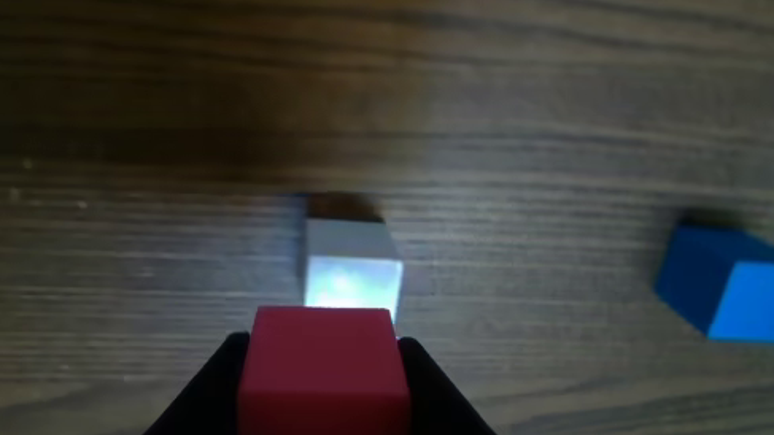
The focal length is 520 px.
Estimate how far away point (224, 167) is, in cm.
15.8
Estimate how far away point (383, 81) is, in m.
0.152
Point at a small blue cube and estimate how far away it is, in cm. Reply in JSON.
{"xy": [735, 286], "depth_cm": 14.8}
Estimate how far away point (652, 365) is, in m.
0.187
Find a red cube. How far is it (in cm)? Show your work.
Location: (325, 407)
Opposite edges: (240, 384), (406, 384)
Span in the image = 406 − 240 = 166 px
True span ≈ 2.5 cm
Distance = focal length × true span ÷ span in the image = 520 × 2.5 ÷ 166 = 7.8 cm
